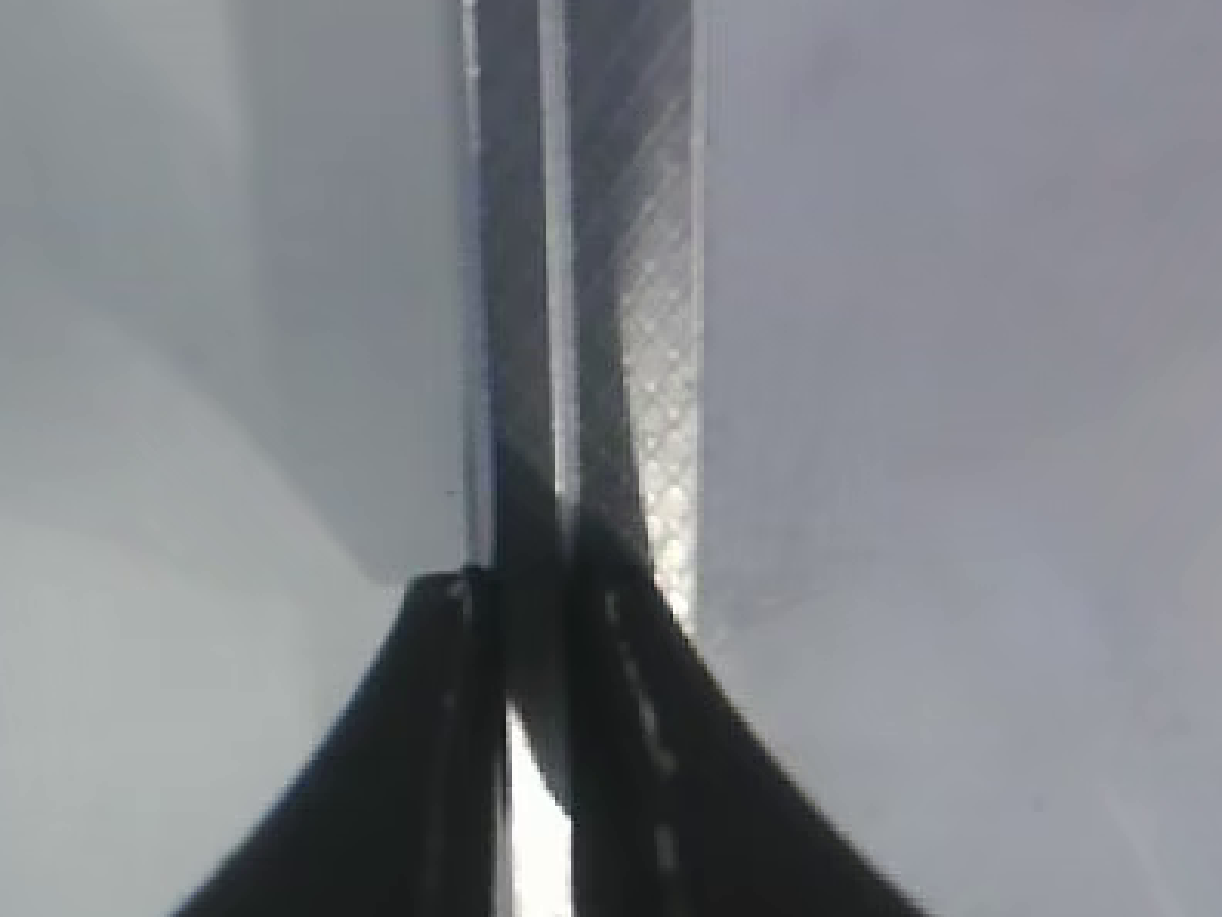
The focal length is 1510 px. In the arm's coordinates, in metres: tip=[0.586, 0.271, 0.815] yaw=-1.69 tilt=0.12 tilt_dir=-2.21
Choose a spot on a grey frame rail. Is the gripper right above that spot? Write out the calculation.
Grey frame rail: at (584, 66)
Spot straight below the gripper: (514, 587)
Error right in the image ≈ 0.005 m
Error up in the image ≈ 0.048 m
Image right, in the arm's axes = (cos(yaw), sin(yaw)) = (cos(-1.69), sin(-1.69)) = (-0.119, -0.993)
Image up, in the arm's axes = (-sin(yaw), cos(yaw)) = (0.993, -0.119)
Move = error right × image right + error up × image up = 0.005 × (-0.119, -0.993) + 0.048 × (0.993, -0.119) = (0.047, -0.011) m
New position = tip + move = (0.586, 0.271) + (0.047, -0.011) = (0.633, 0.260) m
Length of the move = √(0.047² + (-0.011)²) = 0.048 m
Lined up (within 0.02 m)? 0.048 ≥ 0.02, so no
